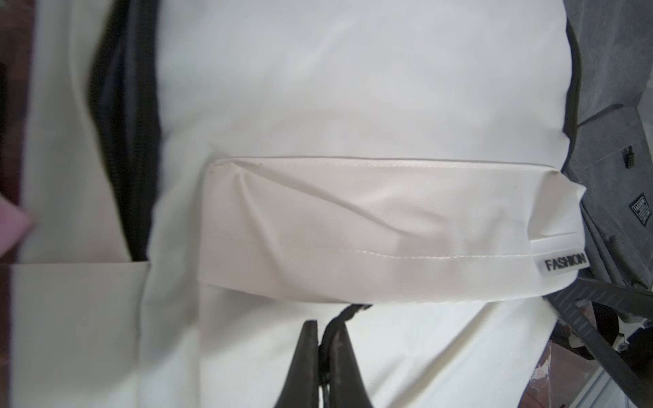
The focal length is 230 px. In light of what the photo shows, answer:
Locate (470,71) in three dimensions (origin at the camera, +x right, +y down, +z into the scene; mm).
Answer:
(96, -81, 150)

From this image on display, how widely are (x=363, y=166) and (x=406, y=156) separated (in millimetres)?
28

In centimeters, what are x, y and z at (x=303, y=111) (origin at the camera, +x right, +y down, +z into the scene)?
(-1.1, -4.5, 12.0)

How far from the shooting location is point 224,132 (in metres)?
0.112

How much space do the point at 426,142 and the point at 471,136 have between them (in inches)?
1.39

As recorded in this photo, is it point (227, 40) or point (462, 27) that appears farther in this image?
point (462, 27)

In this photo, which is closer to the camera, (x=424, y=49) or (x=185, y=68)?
(x=185, y=68)

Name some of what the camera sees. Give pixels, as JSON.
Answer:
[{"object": "black zipper pull cord", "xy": [348, 310]}]

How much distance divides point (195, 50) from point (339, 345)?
0.134 meters

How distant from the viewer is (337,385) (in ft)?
0.206

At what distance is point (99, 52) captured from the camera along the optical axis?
10.3 cm

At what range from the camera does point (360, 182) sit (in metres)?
0.123

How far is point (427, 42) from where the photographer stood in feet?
0.460

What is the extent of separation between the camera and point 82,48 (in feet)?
0.333

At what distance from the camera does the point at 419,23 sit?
0.450ft

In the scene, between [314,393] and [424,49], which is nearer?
[314,393]

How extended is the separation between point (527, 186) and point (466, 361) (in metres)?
0.117

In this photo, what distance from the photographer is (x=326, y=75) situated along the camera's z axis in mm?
120
